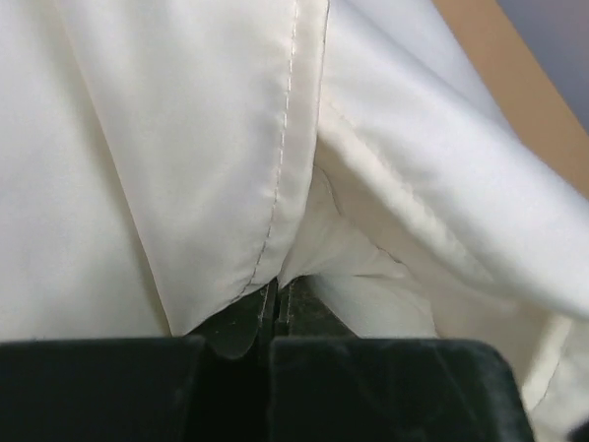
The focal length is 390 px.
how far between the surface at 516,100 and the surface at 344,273 39.4 cm
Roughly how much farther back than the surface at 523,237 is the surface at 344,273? 3.5 cm
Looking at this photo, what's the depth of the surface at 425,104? 10.3 cm
